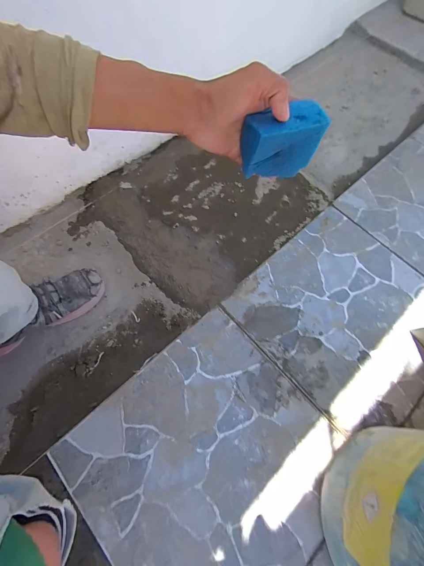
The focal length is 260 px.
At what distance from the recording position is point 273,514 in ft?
1.411

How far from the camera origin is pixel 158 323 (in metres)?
0.560

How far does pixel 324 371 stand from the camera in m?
0.517

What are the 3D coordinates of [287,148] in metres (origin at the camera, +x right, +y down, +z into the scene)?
(0.090, -0.161, 0.311)

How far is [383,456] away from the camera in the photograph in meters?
0.348

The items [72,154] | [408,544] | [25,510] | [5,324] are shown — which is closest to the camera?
[408,544]

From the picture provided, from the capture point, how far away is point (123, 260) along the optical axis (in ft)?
2.041

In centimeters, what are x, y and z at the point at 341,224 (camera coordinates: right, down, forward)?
(32.5, -14.6, 65.4)

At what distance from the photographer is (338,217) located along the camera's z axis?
662mm

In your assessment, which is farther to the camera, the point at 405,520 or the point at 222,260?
the point at 222,260

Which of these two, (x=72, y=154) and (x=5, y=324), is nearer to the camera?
(x=5, y=324)

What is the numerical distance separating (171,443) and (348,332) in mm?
412

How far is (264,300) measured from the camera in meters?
0.572

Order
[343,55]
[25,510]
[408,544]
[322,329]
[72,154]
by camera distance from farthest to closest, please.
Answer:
[343,55]
[72,154]
[322,329]
[25,510]
[408,544]

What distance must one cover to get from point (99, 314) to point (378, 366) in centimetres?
59.4

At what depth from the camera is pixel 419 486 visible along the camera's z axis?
0.270 meters

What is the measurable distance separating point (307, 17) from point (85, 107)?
3.370 feet

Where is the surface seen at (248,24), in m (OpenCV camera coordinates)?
(0.110, -0.778, 0.781)

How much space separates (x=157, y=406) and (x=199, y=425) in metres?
0.085

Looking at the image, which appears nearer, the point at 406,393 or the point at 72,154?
the point at 406,393

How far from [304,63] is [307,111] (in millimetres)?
949

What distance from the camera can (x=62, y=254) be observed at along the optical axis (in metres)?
0.636

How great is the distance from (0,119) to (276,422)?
588mm
